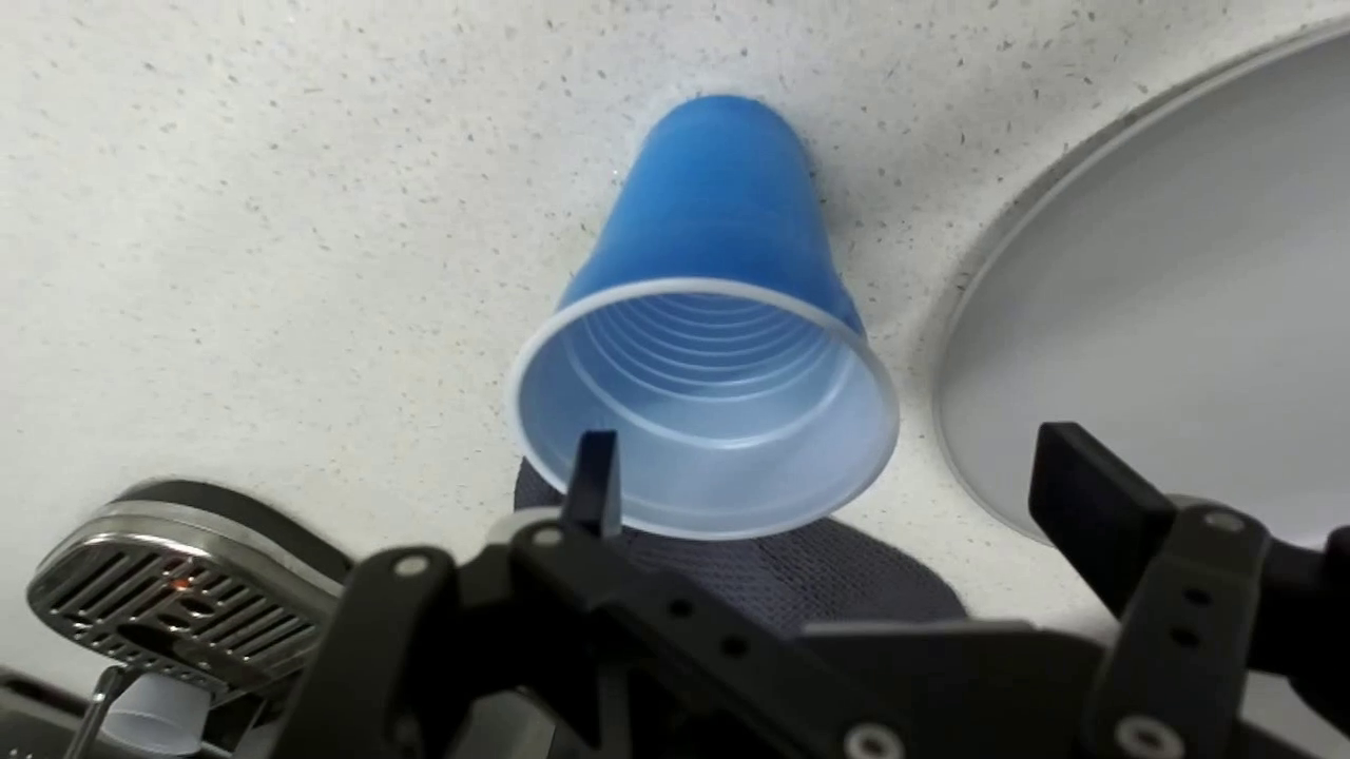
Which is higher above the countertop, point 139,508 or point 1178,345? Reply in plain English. The one that's higher is point 139,508.
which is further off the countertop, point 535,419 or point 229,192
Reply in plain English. The one that's higher is point 535,419.
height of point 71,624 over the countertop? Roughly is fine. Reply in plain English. Measured up from the countertop, point 71,624 is at 4 centimetres.
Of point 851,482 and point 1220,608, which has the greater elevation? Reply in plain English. Of point 851,482 and point 1220,608, point 1220,608 is higher.
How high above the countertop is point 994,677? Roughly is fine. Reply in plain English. Relative to the countertop, the height of point 994,677 is 20 centimetres.
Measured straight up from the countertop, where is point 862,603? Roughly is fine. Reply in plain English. Measured up from the countertop, point 862,603 is at 3 centimetres.
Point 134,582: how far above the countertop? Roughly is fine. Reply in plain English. Relative to the countertop, the height of point 134,582 is 4 centimetres.
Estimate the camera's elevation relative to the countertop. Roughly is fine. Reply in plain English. The lens's height over the countertop is 24 centimetres.
